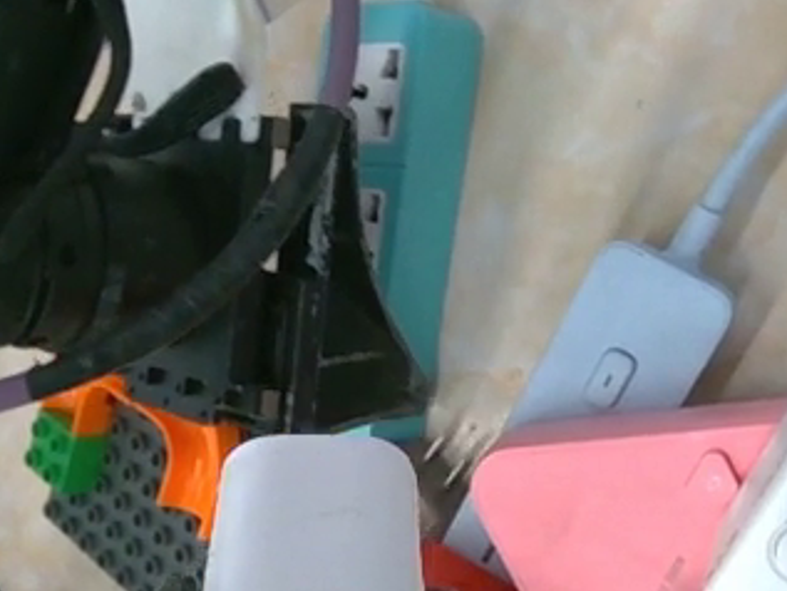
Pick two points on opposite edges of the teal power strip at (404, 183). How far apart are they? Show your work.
Actual span ≈ 10.5 cm
Edge pixels: (390, 311), (426, 2)
Span in the image = √((426 − 390)² + (311 − 2)²) = 311 px
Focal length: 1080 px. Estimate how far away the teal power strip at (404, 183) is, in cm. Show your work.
Distance = focal length × actual span ÷ span in the image = 1080 × 10.5 ÷ 311 = 36.5 cm
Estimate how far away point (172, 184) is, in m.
0.305
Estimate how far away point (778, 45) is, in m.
0.318
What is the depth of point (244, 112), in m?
0.311
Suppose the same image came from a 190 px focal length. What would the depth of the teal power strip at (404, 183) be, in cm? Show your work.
Distance = focal length × actual span ÷ span in the image = 190 × 10.5 ÷ 311 = 6.4 cm
